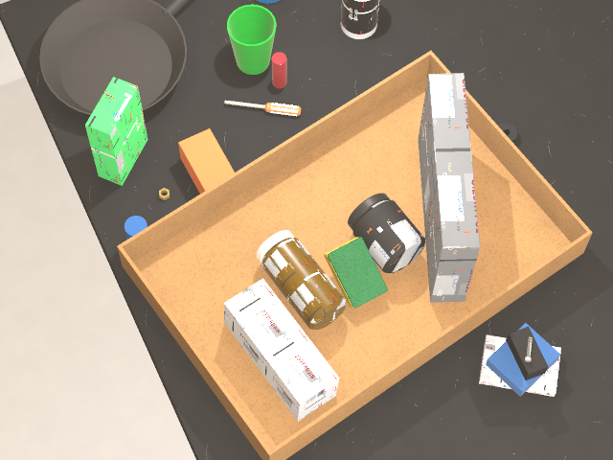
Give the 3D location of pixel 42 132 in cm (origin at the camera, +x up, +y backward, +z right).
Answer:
(20.8, -308.3, -56.5)

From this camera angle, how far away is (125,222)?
2.204m

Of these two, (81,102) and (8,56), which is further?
(8,56)

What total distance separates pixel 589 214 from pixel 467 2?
0.437m

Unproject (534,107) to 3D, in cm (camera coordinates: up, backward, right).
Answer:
(20.1, -236.8, 37.6)

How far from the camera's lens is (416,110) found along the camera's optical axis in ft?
7.744

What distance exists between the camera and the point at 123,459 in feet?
9.108

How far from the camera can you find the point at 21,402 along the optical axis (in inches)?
111.18

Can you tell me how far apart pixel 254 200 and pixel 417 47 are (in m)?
0.395

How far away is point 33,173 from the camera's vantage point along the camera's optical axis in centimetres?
304.1

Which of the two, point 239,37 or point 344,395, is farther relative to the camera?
point 239,37

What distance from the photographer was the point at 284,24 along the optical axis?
2434 millimetres

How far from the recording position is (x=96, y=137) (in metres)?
2.178

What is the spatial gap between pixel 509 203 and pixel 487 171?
0.066 meters

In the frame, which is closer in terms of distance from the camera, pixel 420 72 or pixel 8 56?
pixel 420 72

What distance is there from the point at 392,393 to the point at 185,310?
0.340 m

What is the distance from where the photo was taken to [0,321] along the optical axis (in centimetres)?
289.6

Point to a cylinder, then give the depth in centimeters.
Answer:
(279, 70), 232.8 centimeters
